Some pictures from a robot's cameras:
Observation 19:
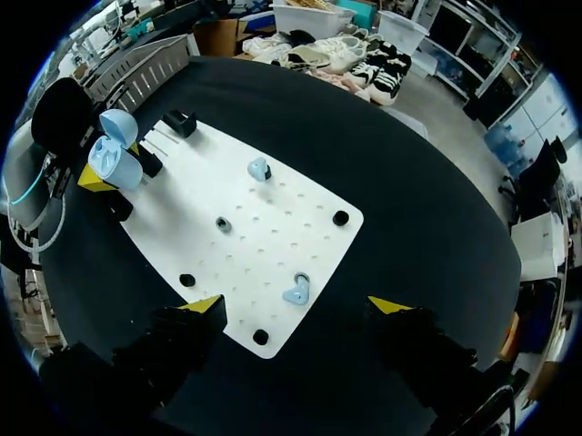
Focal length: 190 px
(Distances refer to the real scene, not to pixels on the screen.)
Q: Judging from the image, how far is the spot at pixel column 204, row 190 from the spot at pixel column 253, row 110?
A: 0.123 m.
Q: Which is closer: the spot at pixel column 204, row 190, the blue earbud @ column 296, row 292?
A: The blue earbud @ column 296, row 292.
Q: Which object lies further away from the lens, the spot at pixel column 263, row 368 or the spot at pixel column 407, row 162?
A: The spot at pixel column 407, row 162.
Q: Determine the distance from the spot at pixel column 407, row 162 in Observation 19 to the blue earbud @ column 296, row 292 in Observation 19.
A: 0.198 m.
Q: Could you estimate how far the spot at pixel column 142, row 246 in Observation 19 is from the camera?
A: 0.156 m.
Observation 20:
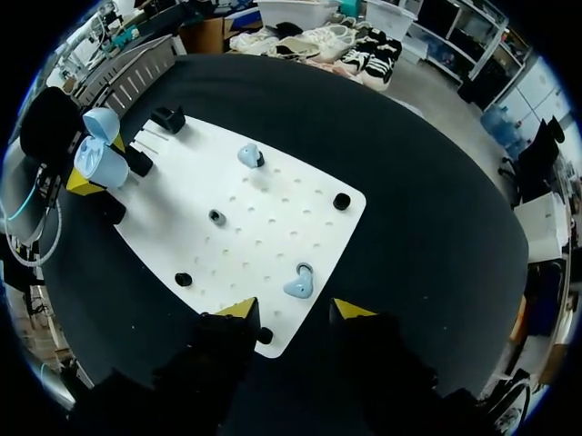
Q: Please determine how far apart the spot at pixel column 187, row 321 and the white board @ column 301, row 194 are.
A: 0.155 m.
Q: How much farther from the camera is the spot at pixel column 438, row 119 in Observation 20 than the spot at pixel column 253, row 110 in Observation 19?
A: 0.949 m.
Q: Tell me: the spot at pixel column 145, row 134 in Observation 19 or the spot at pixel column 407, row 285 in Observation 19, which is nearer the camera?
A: The spot at pixel column 407, row 285 in Observation 19.
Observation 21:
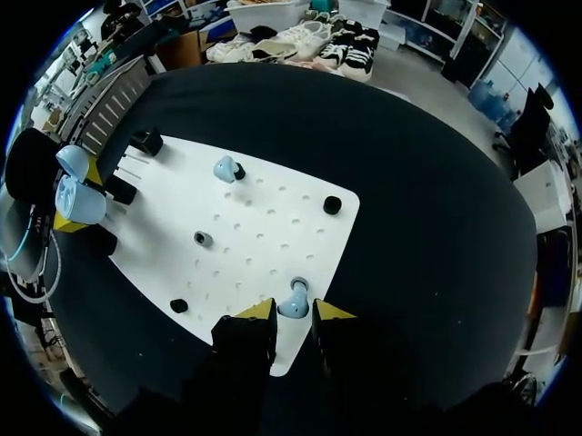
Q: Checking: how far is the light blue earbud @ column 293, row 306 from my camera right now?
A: 0.093 m.
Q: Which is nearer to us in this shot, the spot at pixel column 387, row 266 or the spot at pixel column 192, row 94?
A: The spot at pixel column 387, row 266.
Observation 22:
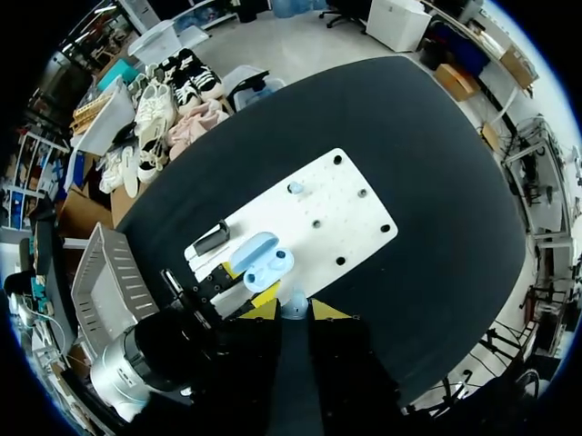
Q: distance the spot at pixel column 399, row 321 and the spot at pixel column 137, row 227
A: 0.516 m.
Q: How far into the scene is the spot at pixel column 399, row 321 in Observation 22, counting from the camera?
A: 0.252 m.
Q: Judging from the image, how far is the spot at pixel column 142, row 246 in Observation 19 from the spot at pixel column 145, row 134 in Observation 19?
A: 0.180 m.
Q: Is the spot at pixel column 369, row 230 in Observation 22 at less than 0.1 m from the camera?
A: Nope.
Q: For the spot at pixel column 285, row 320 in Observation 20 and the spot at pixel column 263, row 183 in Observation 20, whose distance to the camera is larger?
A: The spot at pixel column 263, row 183 in Observation 20.
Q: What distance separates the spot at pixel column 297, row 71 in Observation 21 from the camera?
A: 0.194 m.
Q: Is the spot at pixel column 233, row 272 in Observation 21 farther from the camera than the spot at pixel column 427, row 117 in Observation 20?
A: Nope.
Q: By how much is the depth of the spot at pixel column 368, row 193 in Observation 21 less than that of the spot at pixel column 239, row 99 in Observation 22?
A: 0.751 m.
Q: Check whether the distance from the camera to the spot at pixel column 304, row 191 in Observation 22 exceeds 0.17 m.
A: Yep.
